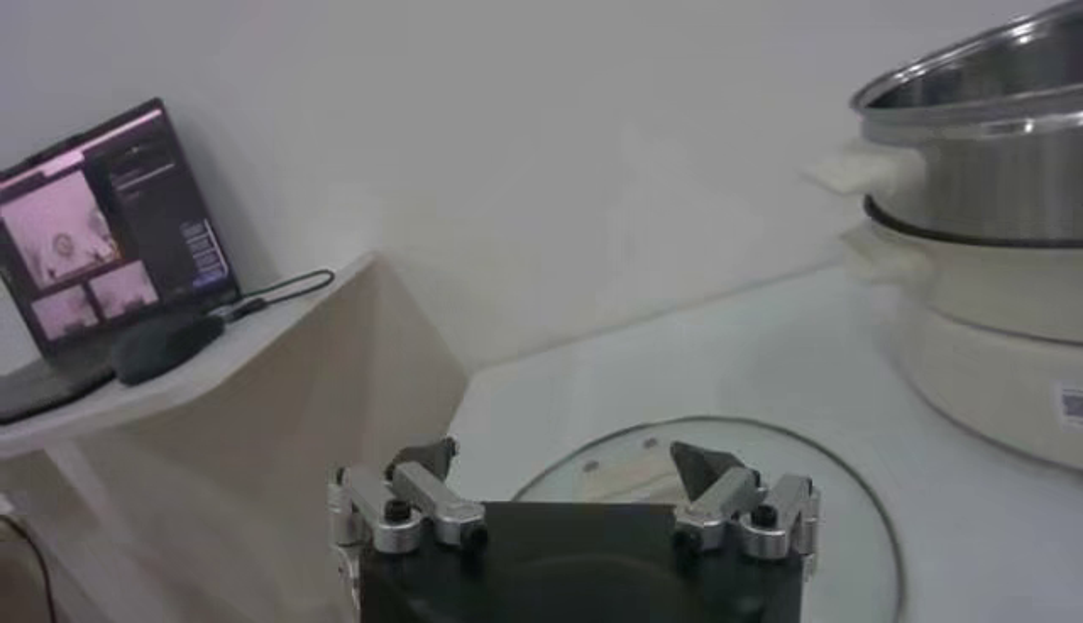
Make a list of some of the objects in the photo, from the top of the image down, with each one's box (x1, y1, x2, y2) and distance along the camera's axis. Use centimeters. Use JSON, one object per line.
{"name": "white electric steamer pot", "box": [811, 2, 1083, 469], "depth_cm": 27.3}
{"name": "black laptop", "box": [0, 100, 239, 423], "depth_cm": 73.4}
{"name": "black computer mouse", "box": [110, 313, 225, 386], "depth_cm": 45.9}
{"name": "round glass lid", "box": [516, 416, 904, 623], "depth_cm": 31.2}

